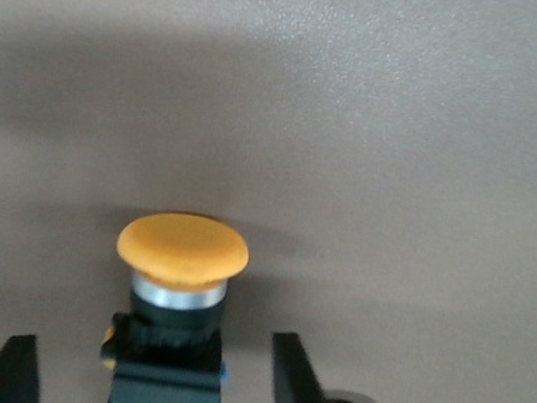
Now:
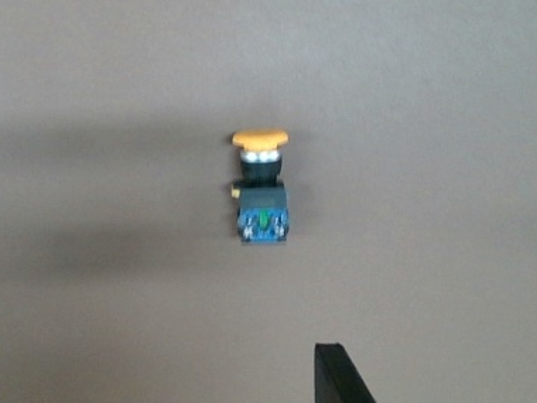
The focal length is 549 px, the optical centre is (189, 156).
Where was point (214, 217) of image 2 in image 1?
[66, 373]
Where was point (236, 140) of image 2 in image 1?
[127, 248]
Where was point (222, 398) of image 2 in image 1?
out of view
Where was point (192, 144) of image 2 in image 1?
[39, 220]
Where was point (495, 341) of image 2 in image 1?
out of view
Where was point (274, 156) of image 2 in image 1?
[209, 298]
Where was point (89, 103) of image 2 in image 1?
out of view
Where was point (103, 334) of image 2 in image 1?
out of view
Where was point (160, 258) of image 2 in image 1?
out of view
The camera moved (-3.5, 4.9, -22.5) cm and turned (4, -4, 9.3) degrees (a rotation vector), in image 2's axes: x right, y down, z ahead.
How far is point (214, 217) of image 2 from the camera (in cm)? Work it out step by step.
Match in image 1: (66, 373)
Lens distortion: small
Corrected for the turn = (66, 373) rotated by (-4, 4, -9.3) degrees = (143, 430)
Disparity in y = 430 − 217 = 213 px
Pixels from centre = 430 − 156 = 274 px
Depth = (focal length × move down − pixels from centre × move ahead) ÷ disparity = (549 × 4.9 − 274 × (-22.5)) ÷ 213 = (2690.1 − (-6165)) ÷ 213 = 8855.1 ÷ 213 = 41.6 cm
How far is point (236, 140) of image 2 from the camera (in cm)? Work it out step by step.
Match in image 1: (127, 248)
Lens distortion: small
Corrected for the turn = (127, 248) rotated by (-4, 4, -9.3) degrees = (184, 293)
Disparity in y = 293 − 140 = 153 px
Pixels from centre = 293 − 156 = 137 px
Depth = (focal length × move down − pixels from centre × move ahead) ÷ disparity = (549 × 4.9 − 137 × (-22.5)) ÷ 153 = (2690.1 − (-3082.5)) ÷ 153 = 5772.6 ÷ 153 = 37.7 cm
